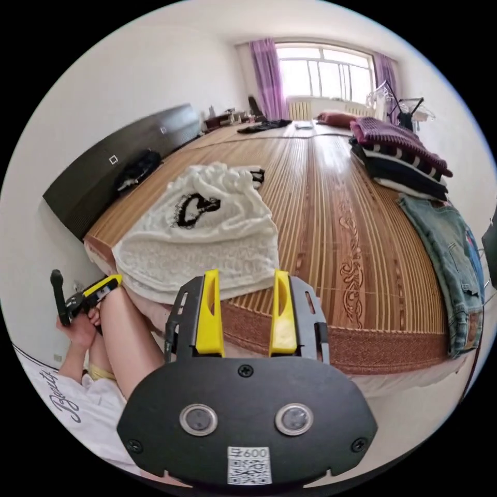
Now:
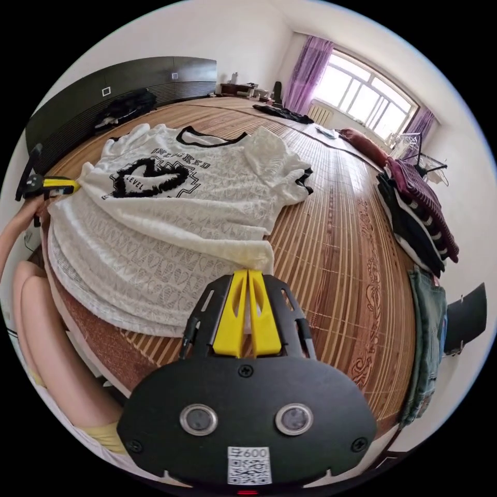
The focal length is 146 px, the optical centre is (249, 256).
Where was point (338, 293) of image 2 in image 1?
[319, 229]
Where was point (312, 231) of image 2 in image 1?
[294, 203]
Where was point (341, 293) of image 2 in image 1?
[321, 229]
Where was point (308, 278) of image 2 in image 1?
[295, 227]
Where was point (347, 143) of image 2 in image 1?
[324, 126]
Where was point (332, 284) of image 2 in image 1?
[313, 226]
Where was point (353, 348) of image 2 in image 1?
[341, 258]
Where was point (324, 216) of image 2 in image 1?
[303, 191]
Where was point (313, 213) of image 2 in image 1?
[294, 192]
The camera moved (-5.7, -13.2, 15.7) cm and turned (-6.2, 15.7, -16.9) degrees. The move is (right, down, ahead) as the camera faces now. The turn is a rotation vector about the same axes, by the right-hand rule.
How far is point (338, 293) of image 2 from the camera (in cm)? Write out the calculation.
Match in image 1: (319, 229)
Lens distortion: too large to triangulate
Estimated depth ≈ 22.3 cm
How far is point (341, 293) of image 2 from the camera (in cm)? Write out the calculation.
Match in image 1: (321, 229)
Lens distortion: too large to triangulate
Estimated depth ≈ 22.3 cm
